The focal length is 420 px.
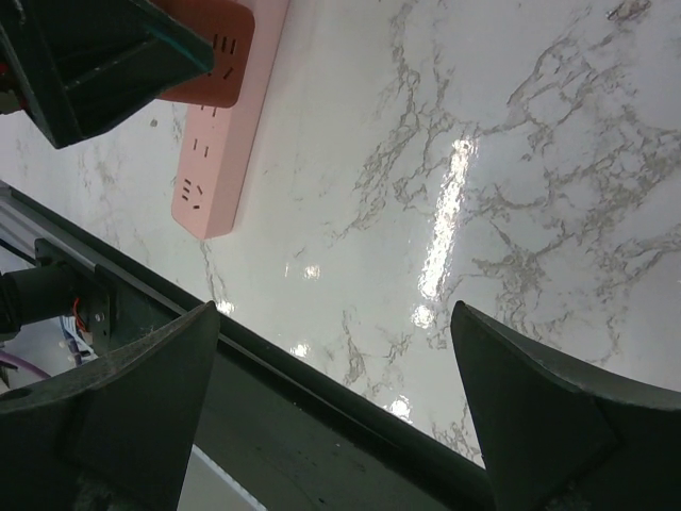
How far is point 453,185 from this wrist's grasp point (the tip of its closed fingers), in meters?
0.105

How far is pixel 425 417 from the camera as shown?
0.248 metres

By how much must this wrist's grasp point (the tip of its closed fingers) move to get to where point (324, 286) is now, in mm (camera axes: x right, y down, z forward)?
(-8, -1, 128)

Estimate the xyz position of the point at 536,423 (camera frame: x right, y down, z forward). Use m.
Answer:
(0.041, 0.035, 0.086)

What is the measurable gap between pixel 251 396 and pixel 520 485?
277mm

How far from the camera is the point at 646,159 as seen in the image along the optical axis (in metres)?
0.165

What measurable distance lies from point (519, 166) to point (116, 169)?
379 millimetres

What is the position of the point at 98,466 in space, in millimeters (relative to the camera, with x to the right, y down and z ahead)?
(-45, 39, 76)

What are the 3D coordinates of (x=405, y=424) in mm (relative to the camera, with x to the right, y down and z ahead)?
(42, 105, 259)

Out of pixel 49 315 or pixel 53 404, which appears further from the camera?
pixel 49 315

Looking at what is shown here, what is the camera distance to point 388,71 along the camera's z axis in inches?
8.79

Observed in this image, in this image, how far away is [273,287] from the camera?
306mm

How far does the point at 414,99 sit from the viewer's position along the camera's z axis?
217 millimetres

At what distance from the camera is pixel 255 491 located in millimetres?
356

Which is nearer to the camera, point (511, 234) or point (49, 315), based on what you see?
point (511, 234)

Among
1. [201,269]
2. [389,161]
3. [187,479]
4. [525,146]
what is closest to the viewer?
[525,146]

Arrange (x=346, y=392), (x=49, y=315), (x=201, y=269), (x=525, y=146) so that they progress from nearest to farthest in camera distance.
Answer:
(x=525, y=146) < (x=346, y=392) < (x=201, y=269) < (x=49, y=315)

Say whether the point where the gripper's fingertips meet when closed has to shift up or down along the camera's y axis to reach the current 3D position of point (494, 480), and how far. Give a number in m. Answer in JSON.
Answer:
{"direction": "down", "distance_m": 0.039}

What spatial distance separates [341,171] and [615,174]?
5.56 inches

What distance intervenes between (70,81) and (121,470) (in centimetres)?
14.2

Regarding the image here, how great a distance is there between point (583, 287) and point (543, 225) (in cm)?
3.3

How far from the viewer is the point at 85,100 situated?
0.167 m

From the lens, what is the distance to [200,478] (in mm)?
414

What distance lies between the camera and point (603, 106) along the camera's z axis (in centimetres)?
17.0

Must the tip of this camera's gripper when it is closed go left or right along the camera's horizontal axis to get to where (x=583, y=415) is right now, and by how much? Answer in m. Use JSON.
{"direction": "right", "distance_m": 0.043}

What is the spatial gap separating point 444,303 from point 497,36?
0.133 m

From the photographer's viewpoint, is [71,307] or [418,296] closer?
[418,296]
